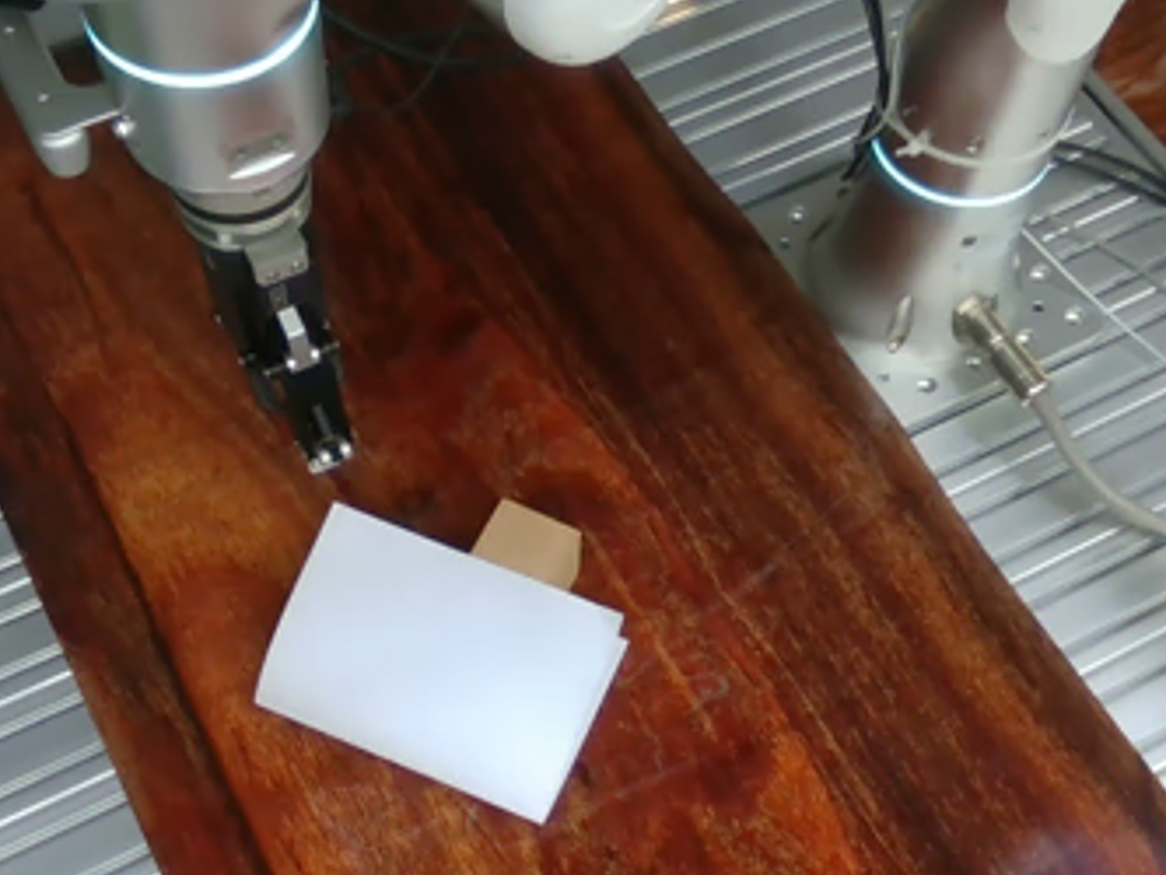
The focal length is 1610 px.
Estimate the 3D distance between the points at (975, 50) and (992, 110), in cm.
4.5
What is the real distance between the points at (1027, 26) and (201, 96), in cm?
50.6
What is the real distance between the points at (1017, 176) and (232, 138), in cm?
57.2
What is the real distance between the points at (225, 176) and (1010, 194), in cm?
57.8
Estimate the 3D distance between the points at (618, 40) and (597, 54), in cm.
1.0
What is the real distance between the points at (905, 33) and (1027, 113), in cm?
9.4
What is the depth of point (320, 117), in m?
0.75
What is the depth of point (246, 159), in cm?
72.6
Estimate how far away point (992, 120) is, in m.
1.01
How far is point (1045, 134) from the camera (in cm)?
103.5
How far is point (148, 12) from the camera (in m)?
0.65
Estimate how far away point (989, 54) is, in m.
0.97
